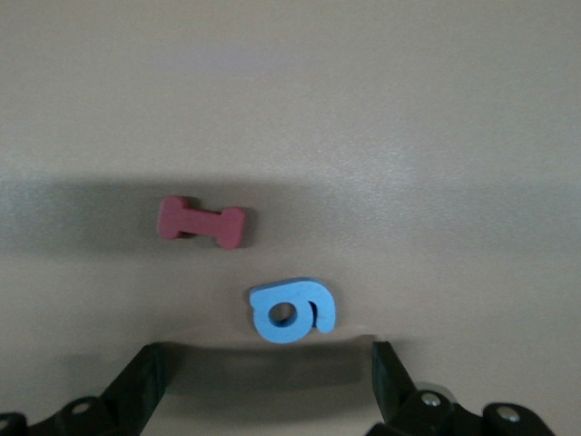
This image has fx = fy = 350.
distance from camera to pixel <322, 346>?
15.0 cm.
Is pixel <101, 265> less than 20 cm away from where the picture was taken?
Yes.
camera to pixel <357, 384> distance pls
15.2 cm.
the depth at pixel <232, 271>?
14.6 cm.
